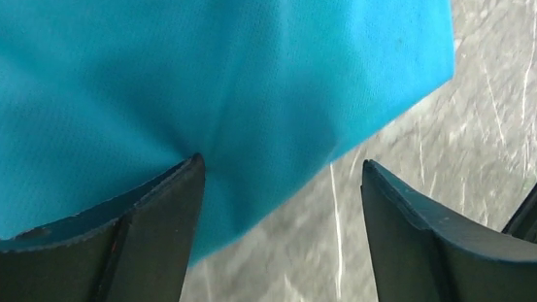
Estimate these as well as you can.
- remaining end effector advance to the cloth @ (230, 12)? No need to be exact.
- 4 centimetres
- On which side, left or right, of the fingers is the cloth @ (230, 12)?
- left
